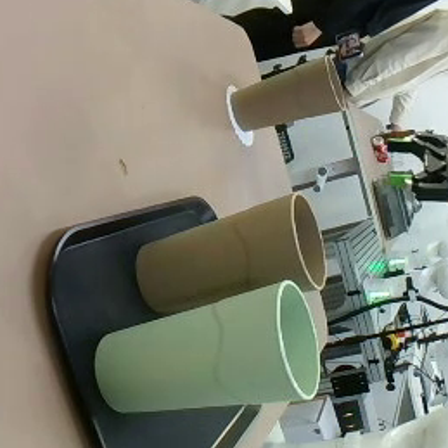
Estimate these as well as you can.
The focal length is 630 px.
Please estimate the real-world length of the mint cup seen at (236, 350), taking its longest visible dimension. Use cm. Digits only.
16.7
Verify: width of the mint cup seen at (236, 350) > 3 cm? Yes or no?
yes
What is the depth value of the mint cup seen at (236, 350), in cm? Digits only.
40.7
